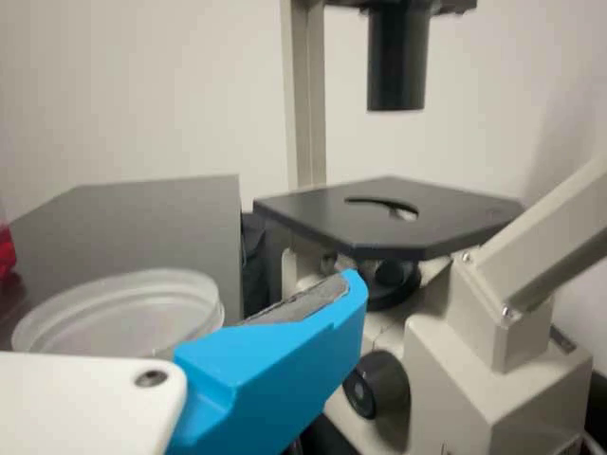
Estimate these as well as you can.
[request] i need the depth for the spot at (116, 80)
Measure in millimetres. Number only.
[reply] 989
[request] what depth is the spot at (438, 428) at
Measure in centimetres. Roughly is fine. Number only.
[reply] 27
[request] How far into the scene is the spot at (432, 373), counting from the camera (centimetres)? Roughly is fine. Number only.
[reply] 27
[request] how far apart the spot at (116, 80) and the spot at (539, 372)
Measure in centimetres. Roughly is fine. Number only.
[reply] 103
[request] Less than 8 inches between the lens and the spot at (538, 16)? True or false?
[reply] false
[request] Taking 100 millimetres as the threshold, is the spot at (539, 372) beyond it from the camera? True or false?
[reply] true
